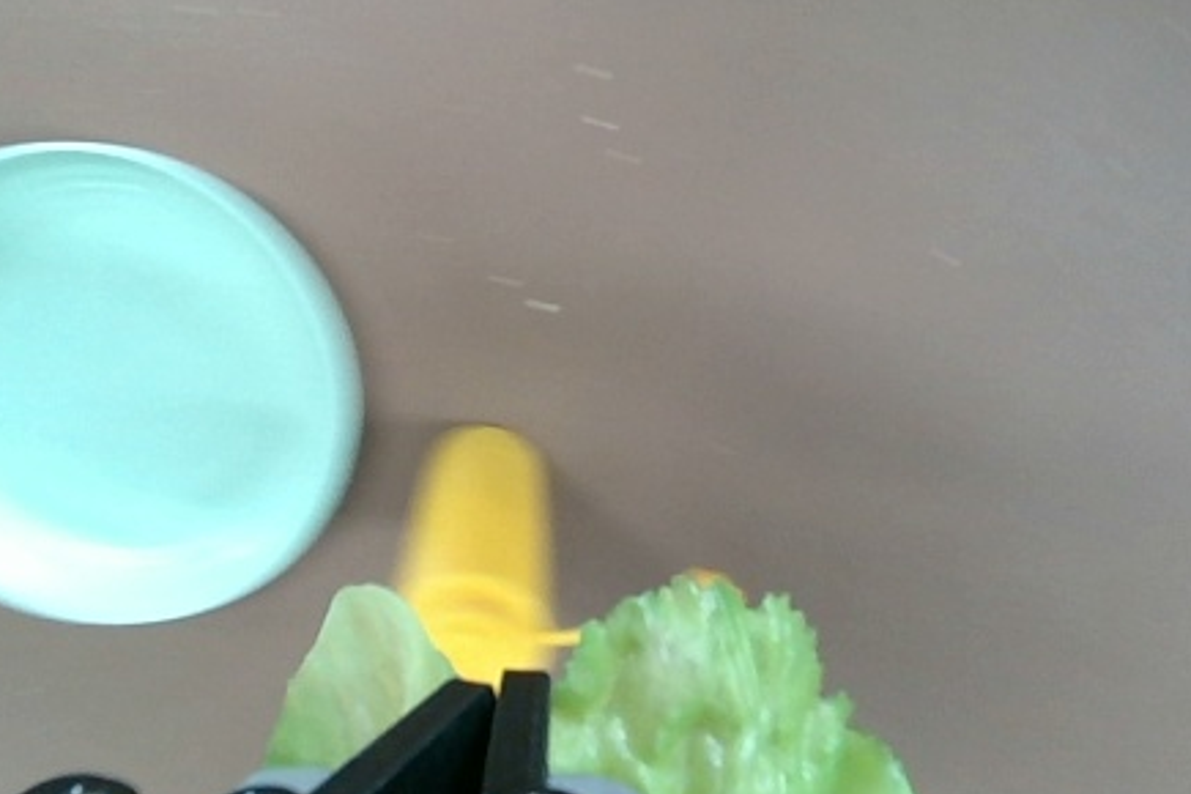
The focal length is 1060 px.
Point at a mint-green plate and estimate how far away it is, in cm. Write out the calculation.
Position in the image: (91, 384)
Edges: (90, 146), (90, 622)
Apparent span = 622 − 146 = 476 px
Real span ≈ 19.7 cm
Depth = focal length × real span / apparent span = 1060 × 19.7 / 476 = 43.9 cm
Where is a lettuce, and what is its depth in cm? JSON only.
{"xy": [688, 699], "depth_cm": 17.7}
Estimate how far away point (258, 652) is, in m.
0.477
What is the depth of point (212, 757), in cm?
49.0
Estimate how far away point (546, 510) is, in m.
0.463
